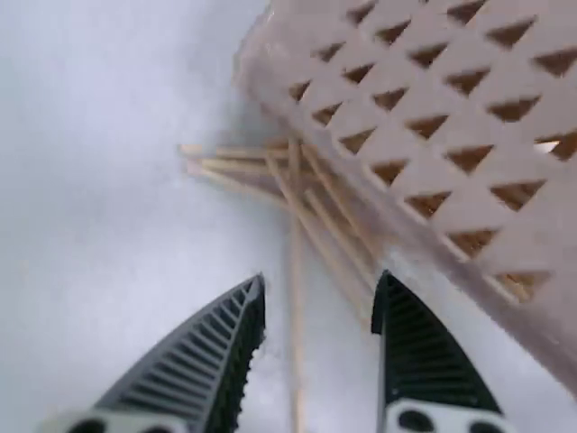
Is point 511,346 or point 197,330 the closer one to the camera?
point 197,330

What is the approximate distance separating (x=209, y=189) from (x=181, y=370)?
155 millimetres

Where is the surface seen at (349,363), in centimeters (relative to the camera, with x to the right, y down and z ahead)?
(3.6, 8.5, 24.0)

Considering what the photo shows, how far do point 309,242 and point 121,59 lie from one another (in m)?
0.146

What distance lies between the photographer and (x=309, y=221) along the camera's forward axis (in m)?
0.231

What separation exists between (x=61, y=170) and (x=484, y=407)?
9.55 inches

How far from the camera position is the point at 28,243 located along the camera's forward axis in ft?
0.809

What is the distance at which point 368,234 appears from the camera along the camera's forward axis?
0.749 feet

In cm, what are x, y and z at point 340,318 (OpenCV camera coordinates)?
(3.0, 5.9, 23.8)

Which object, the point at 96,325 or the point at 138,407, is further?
the point at 96,325

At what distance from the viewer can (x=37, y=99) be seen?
0.234 metres

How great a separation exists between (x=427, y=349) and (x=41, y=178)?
9.29 inches

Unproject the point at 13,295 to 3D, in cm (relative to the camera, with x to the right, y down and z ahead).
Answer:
(-16.9, 4.8, 25.2)

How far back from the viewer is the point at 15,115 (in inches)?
9.29

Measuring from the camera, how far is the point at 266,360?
244mm

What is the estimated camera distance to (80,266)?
0.809 feet

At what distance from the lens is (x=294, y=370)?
243mm

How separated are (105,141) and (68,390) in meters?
0.158

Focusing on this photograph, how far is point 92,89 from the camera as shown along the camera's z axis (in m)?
0.231

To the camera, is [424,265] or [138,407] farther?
[424,265]

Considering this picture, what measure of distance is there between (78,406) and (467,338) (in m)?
0.241
